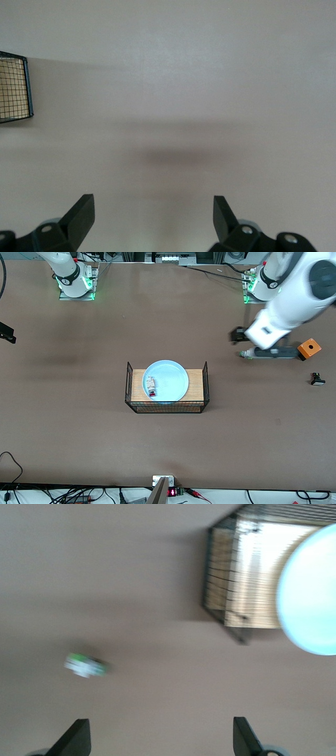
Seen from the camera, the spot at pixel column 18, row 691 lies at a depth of 53.2cm.
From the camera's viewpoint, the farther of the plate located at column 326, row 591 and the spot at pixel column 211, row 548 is the spot at pixel column 211, row 548.
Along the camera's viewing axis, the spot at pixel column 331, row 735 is 60.6cm out.
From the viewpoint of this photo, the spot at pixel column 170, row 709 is 56.2cm away.
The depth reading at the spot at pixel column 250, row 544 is 31.8cm.
